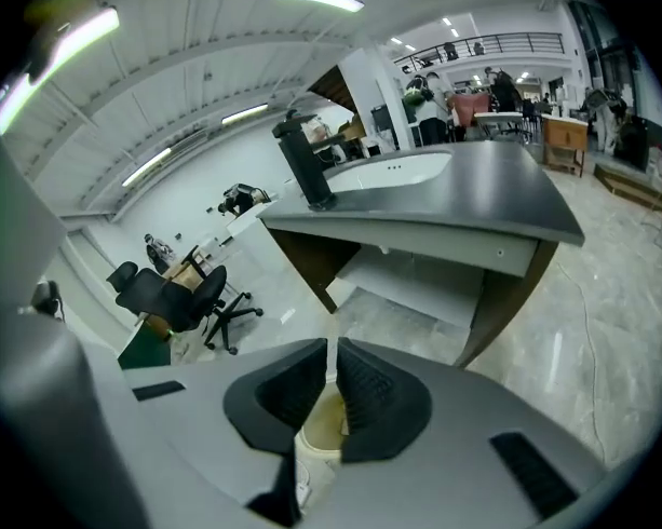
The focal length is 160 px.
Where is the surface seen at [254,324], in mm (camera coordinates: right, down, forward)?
(-670, 527, 1318)

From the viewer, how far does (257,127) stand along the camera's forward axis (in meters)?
3.604

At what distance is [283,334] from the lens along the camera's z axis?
1.115m

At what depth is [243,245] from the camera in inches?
64.76

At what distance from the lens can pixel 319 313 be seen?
3.700ft

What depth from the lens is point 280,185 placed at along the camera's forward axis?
4613 millimetres

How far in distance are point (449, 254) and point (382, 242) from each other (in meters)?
0.109

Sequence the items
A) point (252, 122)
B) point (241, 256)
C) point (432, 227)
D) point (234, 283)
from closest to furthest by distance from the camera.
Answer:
point (432, 227)
point (234, 283)
point (241, 256)
point (252, 122)

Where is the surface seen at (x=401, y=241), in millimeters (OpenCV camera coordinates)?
(109, -36, 239)

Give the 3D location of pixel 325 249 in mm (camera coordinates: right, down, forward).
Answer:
(-30, -81, 901)

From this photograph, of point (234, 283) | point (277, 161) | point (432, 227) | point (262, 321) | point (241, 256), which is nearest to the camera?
point (432, 227)

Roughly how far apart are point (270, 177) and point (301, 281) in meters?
4.283

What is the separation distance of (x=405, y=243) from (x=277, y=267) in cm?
182.0

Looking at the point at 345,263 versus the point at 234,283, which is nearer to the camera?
the point at 345,263

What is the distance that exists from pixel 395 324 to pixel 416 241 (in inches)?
29.74

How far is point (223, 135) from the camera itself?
3020 millimetres

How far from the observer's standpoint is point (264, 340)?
44.92 inches

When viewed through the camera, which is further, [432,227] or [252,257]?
[252,257]

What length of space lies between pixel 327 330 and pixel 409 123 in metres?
3.686

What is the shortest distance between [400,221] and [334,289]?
1.050 meters

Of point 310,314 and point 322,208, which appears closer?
point 322,208

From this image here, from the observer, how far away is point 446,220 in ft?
0.553

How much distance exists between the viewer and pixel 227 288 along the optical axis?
206.4 cm
